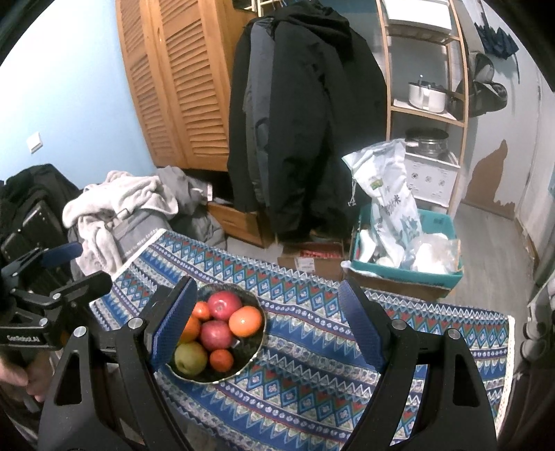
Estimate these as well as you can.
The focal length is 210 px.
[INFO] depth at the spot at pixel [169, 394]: 11.4 inches
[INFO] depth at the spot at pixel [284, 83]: 18.9 inches
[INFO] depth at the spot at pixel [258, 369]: 12.9 inches
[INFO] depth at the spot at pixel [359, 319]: 3.3 inches
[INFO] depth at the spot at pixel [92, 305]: 18.5 inches
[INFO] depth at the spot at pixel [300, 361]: 13.3 inches
